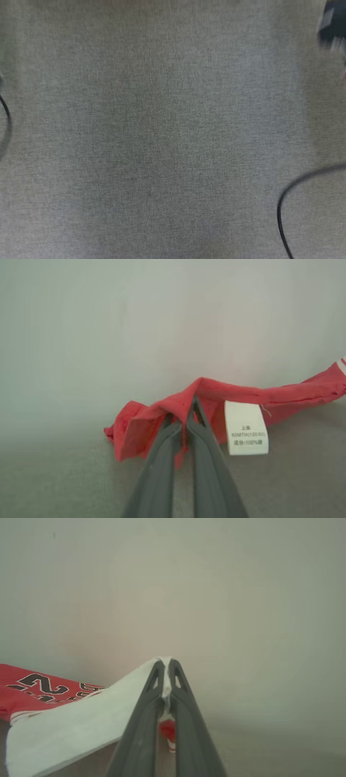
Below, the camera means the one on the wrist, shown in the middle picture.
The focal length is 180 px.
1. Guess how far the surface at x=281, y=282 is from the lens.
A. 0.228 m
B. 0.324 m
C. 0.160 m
B.
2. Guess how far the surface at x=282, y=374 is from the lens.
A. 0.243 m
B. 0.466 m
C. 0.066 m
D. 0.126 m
B.
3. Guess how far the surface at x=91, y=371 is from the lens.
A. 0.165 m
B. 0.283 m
B.
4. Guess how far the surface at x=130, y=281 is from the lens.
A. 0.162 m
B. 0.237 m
B.
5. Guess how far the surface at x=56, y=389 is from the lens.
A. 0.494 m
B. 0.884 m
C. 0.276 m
C.
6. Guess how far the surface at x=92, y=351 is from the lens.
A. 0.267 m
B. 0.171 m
A.
